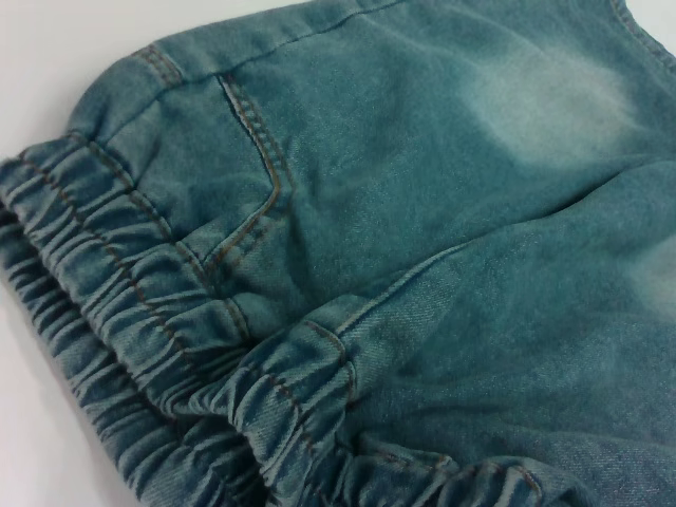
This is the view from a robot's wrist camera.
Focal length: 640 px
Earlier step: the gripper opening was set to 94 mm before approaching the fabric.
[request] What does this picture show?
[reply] It shows a piece of blue denim clothing with a gathered elastic waistband lying on a white surface.
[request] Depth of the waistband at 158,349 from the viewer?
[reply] I'd say 0.199 metres.
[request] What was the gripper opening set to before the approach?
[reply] 94 mm
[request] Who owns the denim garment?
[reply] The photo can't show that.
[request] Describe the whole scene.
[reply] A blue denim garment lies on a plain white surface, with its gathered elastic band toward the lower left. Brownish stitching runs along the band and the pocket edge. The fabric is wrinkled and has pale faded patches toward the right.
